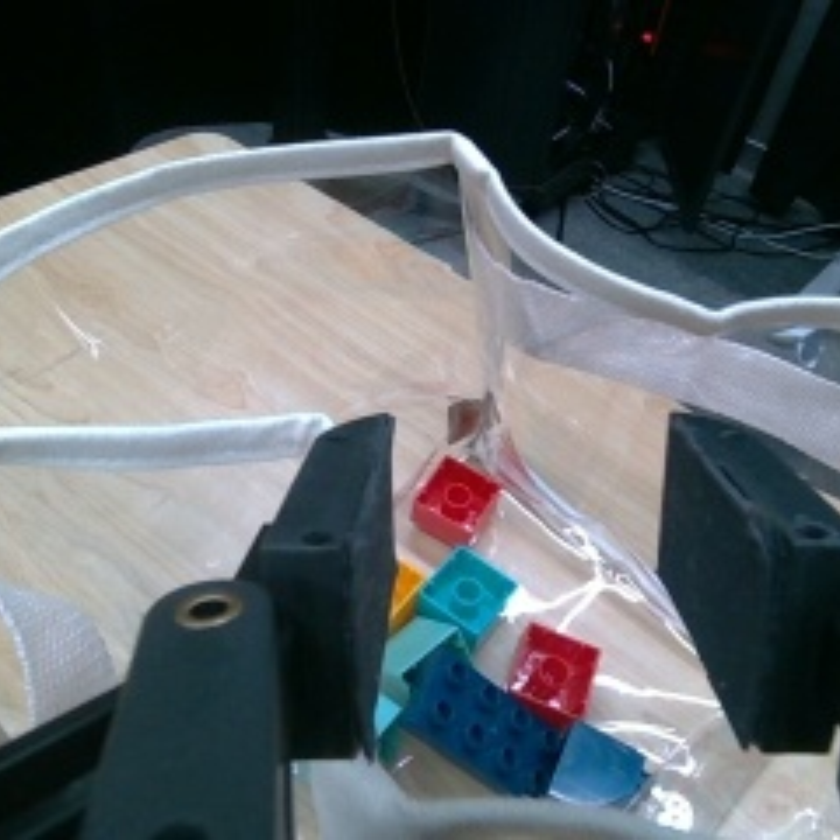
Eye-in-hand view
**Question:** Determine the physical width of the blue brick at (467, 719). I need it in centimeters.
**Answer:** Close to 2.8 centimeters.

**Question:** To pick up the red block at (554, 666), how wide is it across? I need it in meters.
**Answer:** Around 0.031 meters, I'd say.

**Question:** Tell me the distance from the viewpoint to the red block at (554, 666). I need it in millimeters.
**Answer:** Depth: 305 millimeters.

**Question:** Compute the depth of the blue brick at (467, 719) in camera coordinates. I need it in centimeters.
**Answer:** I'd say 28.2 centimeters.

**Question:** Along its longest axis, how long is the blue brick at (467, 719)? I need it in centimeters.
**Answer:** Maybe 6.0 centimeters.

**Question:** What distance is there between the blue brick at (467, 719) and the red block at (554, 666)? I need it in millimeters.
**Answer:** About 44 millimeters.

